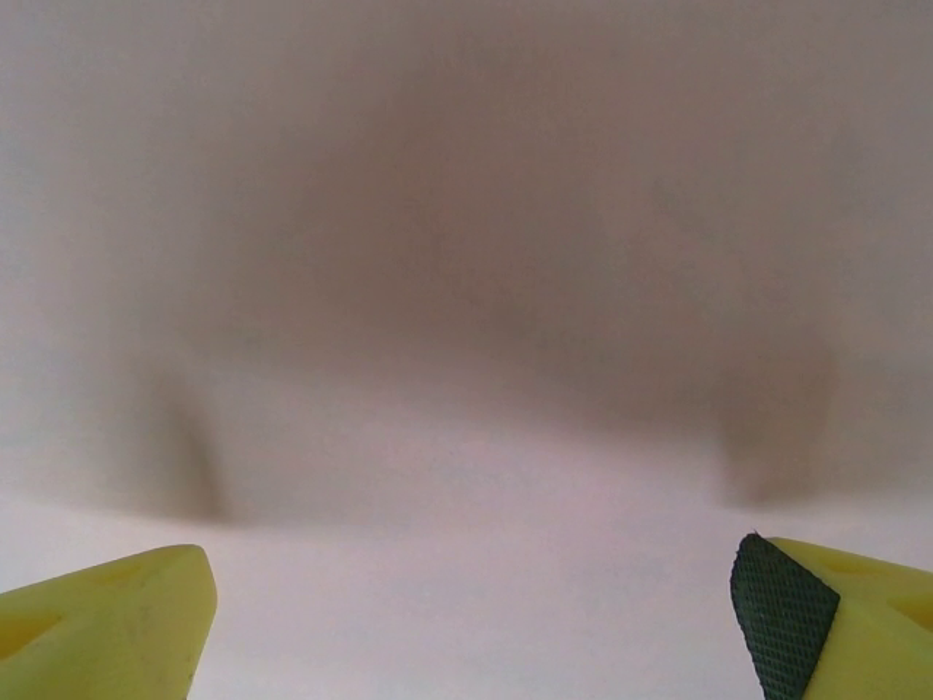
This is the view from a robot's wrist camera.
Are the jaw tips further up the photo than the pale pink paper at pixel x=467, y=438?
No.
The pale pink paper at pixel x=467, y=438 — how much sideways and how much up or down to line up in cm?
Slide 0.2 centimeters to the left and 1.6 centimeters up.
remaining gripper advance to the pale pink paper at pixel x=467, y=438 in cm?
Approximately 1.3 centimeters.
